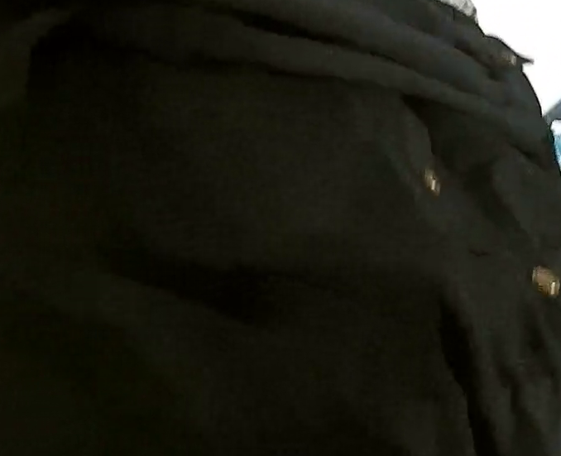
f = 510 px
Tell me the distance between the camera and the spot at (193, 50).
Estimated at 192 mm.
Tell me the distance between the camera and the spot at (193, 23).
Estimated at 189 mm.
Tell me the distance between the camera and the spot at (525, 201).
Estimated at 268 mm.
Tell me the distance between the camera and the spot at (270, 400).
Estimated at 118 mm.
